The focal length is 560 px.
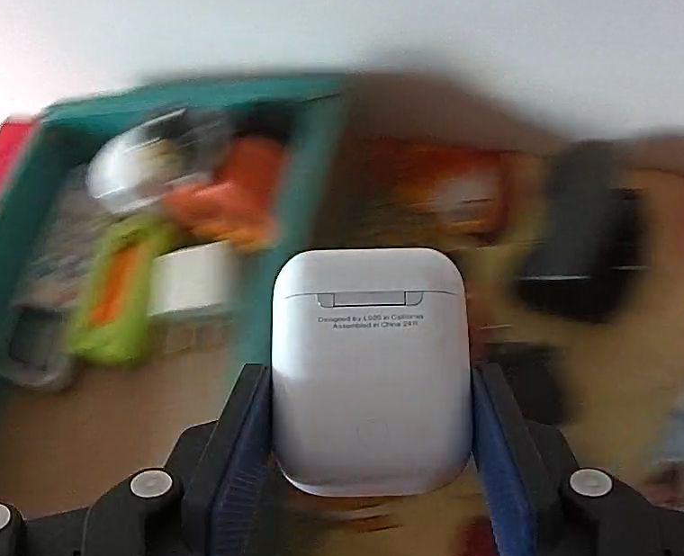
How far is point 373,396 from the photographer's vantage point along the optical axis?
10.7 centimetres

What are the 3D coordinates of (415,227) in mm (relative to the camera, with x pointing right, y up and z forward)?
(33, 23, 245)

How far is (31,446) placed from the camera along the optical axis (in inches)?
9.48

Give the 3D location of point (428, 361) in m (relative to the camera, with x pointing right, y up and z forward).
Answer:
(0.017, -0.017, 0.109)

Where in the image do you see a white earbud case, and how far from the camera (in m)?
(364,369), 0.109 m

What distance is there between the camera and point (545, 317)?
0.211 m

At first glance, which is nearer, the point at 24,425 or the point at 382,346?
the point at 382,346

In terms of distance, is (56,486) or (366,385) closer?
(366,385)

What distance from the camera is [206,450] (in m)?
0.089

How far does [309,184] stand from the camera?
206 mm

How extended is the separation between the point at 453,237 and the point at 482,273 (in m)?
0.022

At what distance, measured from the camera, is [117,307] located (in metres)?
0.247

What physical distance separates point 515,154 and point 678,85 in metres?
0.086

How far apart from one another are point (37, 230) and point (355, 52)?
20.5 cm

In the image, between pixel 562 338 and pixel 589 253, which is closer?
pixel 589 253

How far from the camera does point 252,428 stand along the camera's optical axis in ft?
0.323

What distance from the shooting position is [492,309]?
0.219m

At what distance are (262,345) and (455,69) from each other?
0.438 ft
